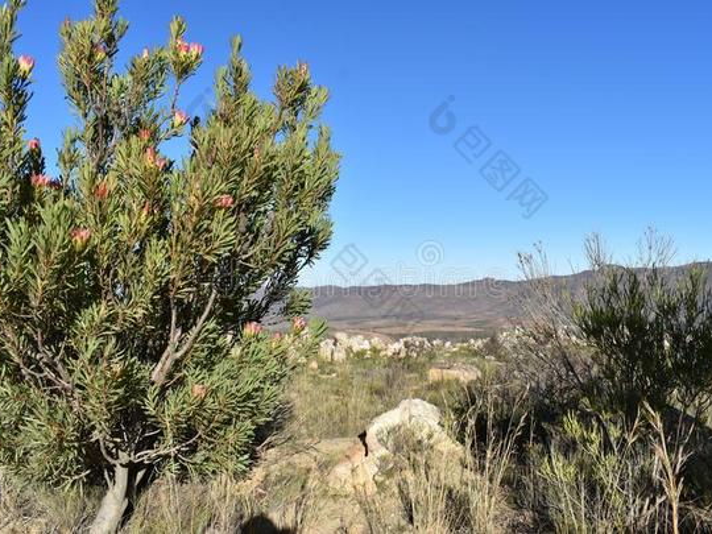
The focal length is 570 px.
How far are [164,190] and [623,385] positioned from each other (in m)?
4.39

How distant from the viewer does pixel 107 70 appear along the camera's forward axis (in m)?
4.00

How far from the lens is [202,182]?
3.09m

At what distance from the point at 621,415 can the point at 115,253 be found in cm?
438

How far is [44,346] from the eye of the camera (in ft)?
11.0

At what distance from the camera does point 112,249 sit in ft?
10.3

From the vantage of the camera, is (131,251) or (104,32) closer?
(131,251)

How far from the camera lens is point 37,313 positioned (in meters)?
3.00

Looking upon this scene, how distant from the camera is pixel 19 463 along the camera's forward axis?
3.73 meters

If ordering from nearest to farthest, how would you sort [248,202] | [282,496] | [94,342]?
[94,342], [248,202], [282,496]

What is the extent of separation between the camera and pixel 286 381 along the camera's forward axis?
15.1ft

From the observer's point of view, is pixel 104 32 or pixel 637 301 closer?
pixel 104 32

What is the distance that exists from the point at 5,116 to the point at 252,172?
4.96ft

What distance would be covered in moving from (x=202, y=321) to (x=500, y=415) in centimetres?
527

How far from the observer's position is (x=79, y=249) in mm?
2843

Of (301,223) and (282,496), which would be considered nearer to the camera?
(301,223)

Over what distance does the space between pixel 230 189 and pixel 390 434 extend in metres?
3.58

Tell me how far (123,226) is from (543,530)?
12.4ft

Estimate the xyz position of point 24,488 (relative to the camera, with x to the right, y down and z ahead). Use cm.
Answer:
(-251, 167, 434)

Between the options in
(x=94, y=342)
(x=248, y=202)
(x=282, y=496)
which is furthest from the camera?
(x=282, y=496)

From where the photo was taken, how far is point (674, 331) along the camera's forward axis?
5.07m

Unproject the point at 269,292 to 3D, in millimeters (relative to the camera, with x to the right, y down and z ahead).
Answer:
(-695, 202, 4604)

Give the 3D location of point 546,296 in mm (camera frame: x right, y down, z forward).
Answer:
(2163, 330, 6457)
